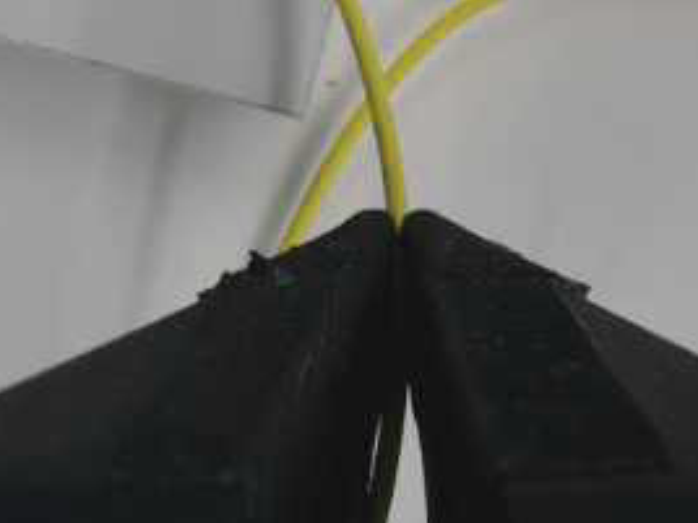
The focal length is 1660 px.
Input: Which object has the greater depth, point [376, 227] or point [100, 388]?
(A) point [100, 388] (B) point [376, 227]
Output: B
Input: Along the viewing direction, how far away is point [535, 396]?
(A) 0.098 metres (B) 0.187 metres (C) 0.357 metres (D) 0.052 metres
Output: A
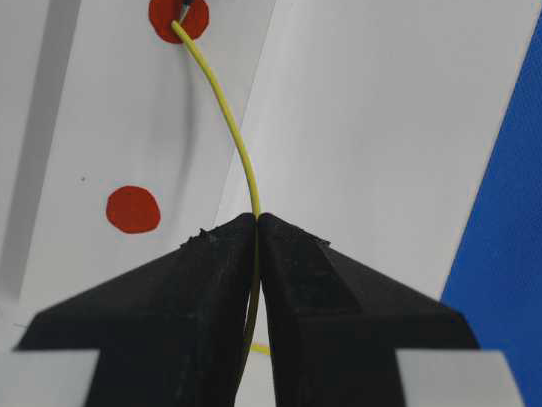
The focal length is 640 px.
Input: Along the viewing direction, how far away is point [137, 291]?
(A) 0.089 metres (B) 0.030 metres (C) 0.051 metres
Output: A
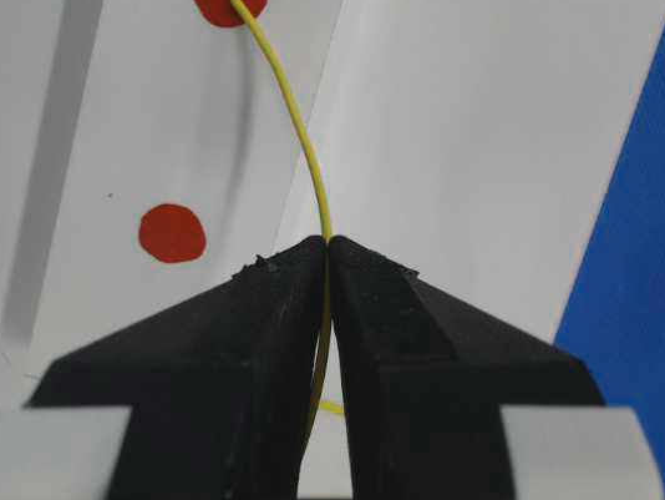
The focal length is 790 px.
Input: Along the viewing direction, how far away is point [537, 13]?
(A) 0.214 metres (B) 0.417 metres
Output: A
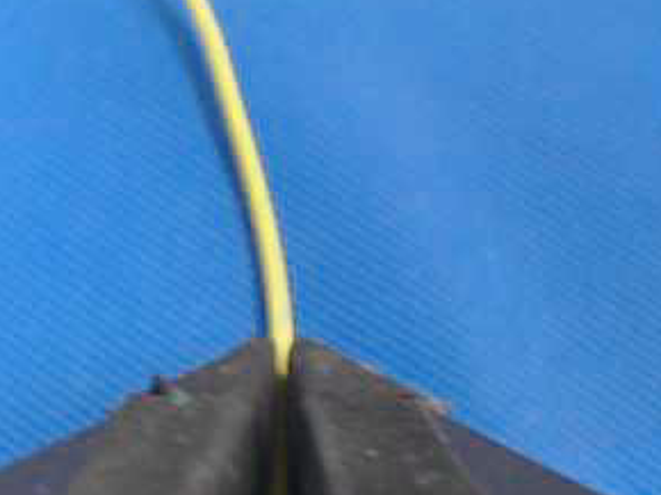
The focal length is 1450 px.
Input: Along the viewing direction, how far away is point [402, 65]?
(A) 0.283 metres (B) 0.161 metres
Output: B
